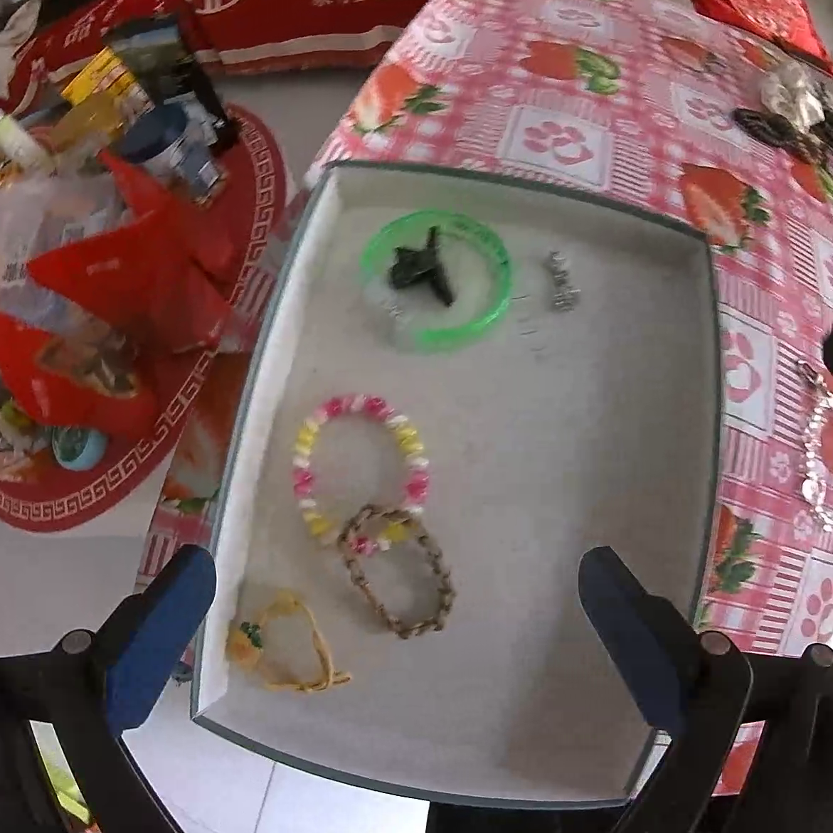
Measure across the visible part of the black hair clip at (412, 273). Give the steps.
Physical size ≈ 2.8 cm
Edges: (387, 279), (444, 266)
Size in pixels = √((444 - 387)² + (279 - 266)²) = 58 px
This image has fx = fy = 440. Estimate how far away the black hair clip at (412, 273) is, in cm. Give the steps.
Depth = focal length · physical size / size in pixels = 440 · 2.8 / 58 = 21.2 cm
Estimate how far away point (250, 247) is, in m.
0.483
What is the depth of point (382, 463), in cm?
20.0
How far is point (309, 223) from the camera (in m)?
0.203
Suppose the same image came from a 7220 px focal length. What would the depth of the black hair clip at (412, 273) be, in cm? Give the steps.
Depth = focal length · physical size / size in pixels = 7220 · 2.8 / 58 = 348.6 cm
